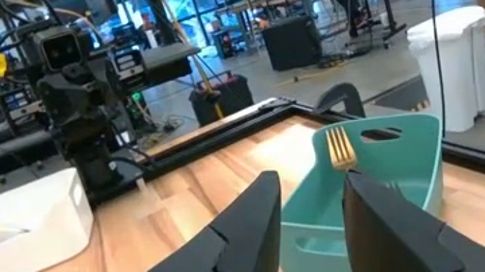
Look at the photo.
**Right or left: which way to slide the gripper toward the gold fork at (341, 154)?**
Should be right.

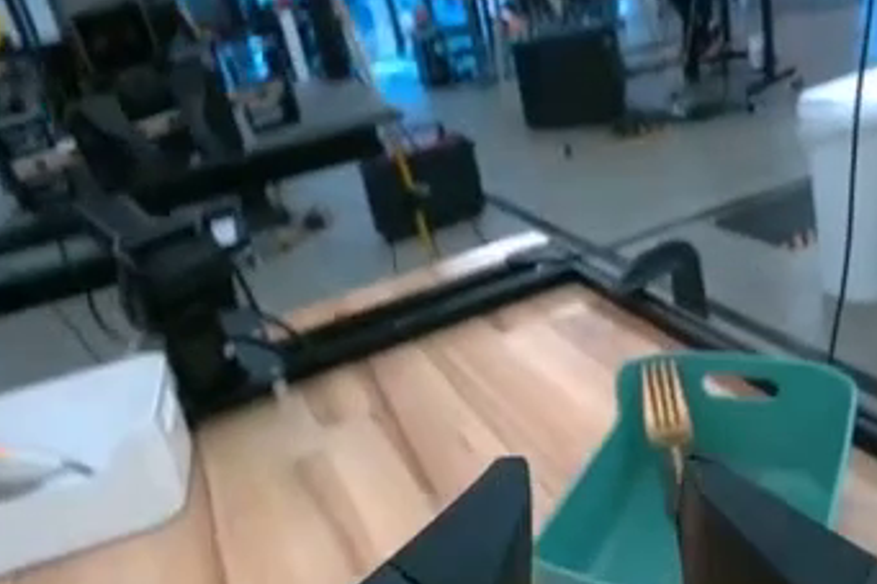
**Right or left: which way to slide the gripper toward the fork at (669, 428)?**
Should be right.

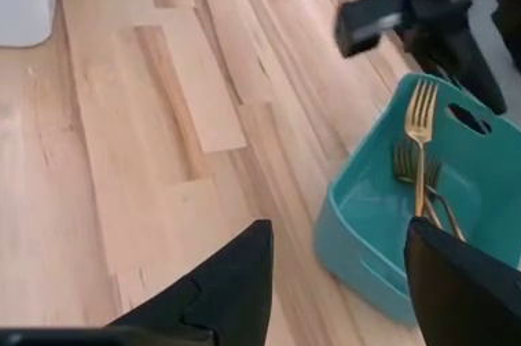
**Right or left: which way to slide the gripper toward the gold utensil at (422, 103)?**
Should be right.

